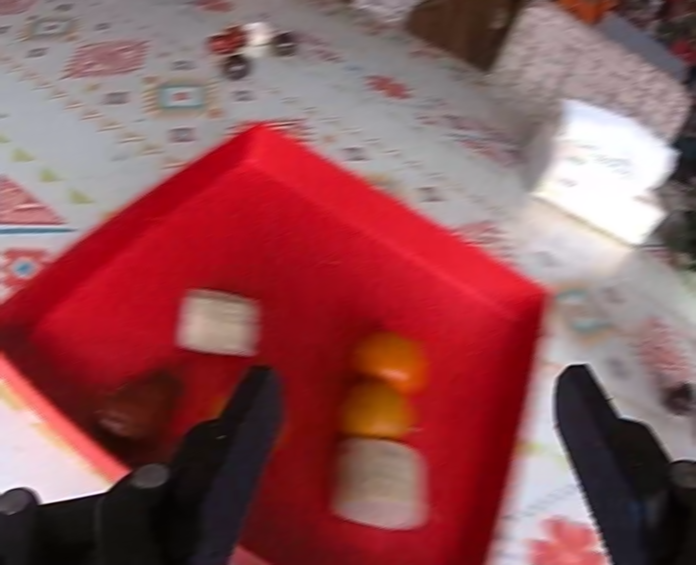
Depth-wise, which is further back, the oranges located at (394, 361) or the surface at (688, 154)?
The surface at (688, 154).

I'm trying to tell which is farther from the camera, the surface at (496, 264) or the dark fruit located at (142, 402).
The surface at (496, 264).

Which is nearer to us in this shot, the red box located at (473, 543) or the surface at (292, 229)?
The red box located at (473, 543).

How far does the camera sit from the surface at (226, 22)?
Roughly 50.9cm.

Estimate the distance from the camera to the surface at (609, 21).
Roughly 226.5cm.

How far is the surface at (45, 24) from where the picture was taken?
Roughly 39.1cm.

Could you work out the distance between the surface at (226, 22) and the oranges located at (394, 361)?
Roughly 45.2cm.

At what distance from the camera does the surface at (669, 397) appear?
Roughly 31.9cm.

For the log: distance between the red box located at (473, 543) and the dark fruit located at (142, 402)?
Roughly 15.3cm.

